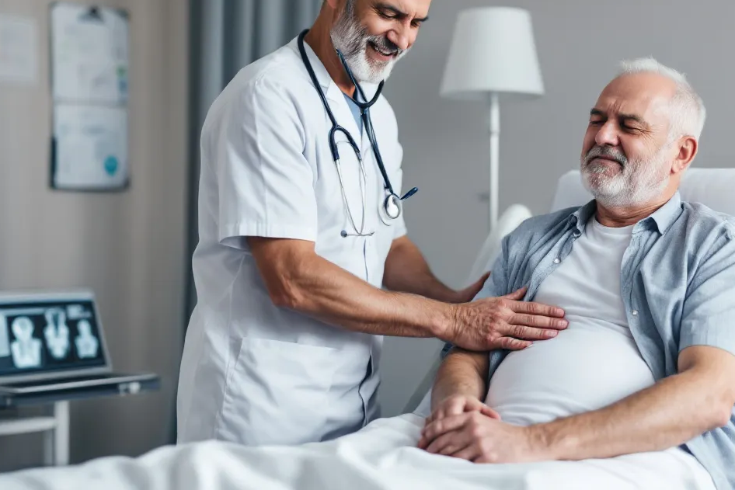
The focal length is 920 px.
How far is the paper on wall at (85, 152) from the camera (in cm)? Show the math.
Edges: (90, 104), (90, 189)
True size: about 27.8 cm
Size in pixels = 189 - 104 = 85 px
Distance from the camera = focal length * true size / size in pixels = 920 * 27.8 / 85 = 300.9 cm
